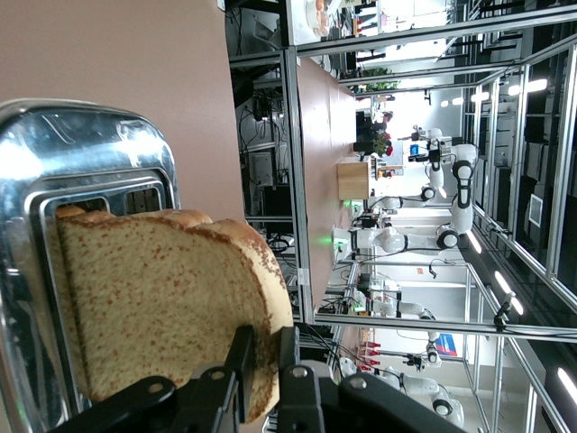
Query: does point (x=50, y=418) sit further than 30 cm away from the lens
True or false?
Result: False.
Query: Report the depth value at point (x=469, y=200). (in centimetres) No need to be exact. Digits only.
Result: 184
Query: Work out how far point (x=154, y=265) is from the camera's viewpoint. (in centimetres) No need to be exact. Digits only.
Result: 16
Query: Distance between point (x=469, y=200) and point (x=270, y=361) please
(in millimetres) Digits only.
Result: 1947
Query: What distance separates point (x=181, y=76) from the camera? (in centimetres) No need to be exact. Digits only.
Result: 60
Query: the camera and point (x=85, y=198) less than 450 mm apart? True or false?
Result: True.
